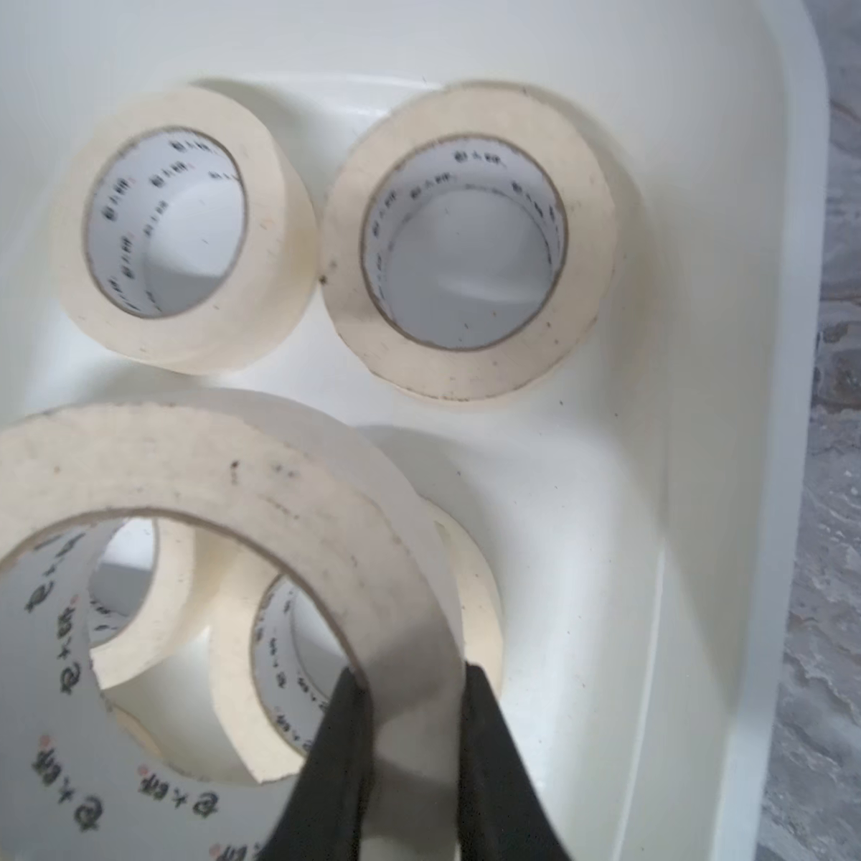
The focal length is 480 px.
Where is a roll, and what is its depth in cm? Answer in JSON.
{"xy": [182, 213], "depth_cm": 25.1}
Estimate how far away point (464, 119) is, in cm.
19.1
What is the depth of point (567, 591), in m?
0.204
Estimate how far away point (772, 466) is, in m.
0.117
